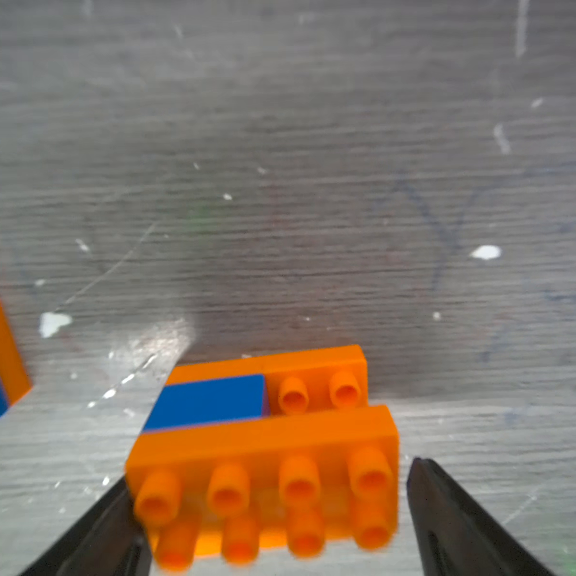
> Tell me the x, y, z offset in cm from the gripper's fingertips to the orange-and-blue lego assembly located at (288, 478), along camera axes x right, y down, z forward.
(-0.2, -1.2, -2.5)
